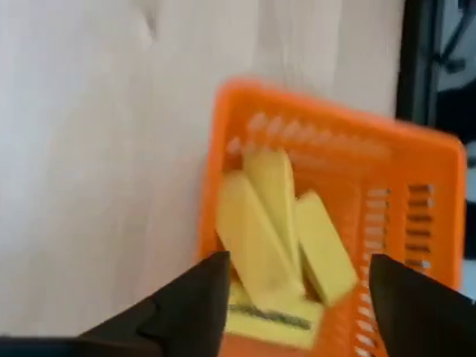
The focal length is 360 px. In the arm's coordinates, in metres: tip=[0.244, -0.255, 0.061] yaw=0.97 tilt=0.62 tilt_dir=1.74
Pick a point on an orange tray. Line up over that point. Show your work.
Orange tray: at (429, 224)
Where the gripper would land: (240, 258)
Offset right in the picture ≈ 0.087 m
Offset up in the picture ≈ 0.014 m
Picture right, in the arm's axes = (cos(yaw), sin(yaw)) = (cos(0.97), sin(0.97)) = (0.565, 0.825)
Picture up, in the arm's axes = (-sin(yaw), cos(yaw)) = (-0.825, 0.565)
Move = offset right · picture right + offset up · picture up = 0.087 · (0.565, 0.825) + 0.014 · (-0.825, 0.565) = (0.038, 0.080) m
New position = tip + move = (0.244, -0.255) + (0.038, 0.080) = (0.282, -0.175) m
Distance to move = √(0.038² + 0.080²) = 0.089 m
Lined up before the move (within 0.02 m)? 0.089 ≥ 0.02, so no
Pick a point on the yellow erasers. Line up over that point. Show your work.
Yellow erasers: at (274, 234)
Where the gripper would land: (240, 258)
Offset right in the picture ≈ 0.013 m
Offset up in the picture ≈ 0.010 m
Picture right, in the arm's axes = (cos(yaw), sin(yaw)) = (cos(0.97), sin(0.97)) = (0.565, 0.825)
Picture up, in the arm's axes = (-sin(yaw), cos(yaw)) = (-0.825, 0.565)
Move = offset right · picture right + offset up · picture up = 0.013 · (0.565, 0.825) + 0.010 · (-0.825, 0.565) = (-0.001, 0.016) m
New position = tip + move = (0.244, -0.255) + (-0.001, 0.016) = (0.243, -0.239) m
Distance to move = √((-0.001)² + 0.016²) = 0.016 m
Lined up before the move (within 0.02 m)? 0.016 < 0.02, so yes
